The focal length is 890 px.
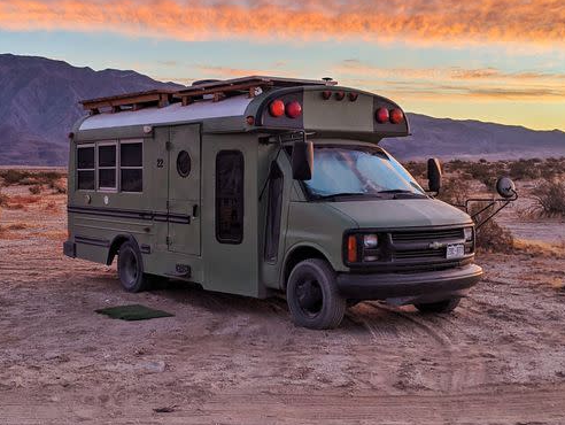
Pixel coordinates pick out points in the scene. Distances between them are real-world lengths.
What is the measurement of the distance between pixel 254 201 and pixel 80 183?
15.9 ft

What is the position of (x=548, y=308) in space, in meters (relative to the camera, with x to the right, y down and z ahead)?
(3.40, 1.22, 11.49)

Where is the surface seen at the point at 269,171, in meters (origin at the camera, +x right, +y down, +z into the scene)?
(-0.16, -0.48, 10.49)

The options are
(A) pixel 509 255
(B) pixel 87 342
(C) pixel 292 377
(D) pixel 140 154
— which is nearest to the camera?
(C) pixel 292 377

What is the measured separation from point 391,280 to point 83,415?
12.6 ft

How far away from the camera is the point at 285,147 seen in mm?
10441

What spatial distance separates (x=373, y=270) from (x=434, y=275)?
783 millimetres

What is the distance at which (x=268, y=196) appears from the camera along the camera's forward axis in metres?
10.4

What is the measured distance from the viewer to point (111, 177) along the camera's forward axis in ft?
43.9

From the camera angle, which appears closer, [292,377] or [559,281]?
[292,377]

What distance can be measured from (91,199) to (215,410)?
299 inches

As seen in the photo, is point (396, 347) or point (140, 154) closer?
point (396, 347)

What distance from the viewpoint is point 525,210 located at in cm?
2855

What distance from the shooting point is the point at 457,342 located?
949cm

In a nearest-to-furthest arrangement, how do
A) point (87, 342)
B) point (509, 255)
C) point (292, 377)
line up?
point (292, 377) → point (87, 342) → point (509, 255)

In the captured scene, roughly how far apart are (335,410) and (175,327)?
3704 millimetres

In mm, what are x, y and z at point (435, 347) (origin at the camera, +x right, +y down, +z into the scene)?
(1582, 1393, 9266)

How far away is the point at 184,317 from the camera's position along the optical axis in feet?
36.1

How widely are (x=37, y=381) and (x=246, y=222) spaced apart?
355cm

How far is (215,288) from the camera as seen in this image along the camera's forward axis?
11.1 meters

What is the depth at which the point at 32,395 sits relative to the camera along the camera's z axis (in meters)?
7.37

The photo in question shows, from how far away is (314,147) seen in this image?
414 inches

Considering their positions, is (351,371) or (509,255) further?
(509,255)
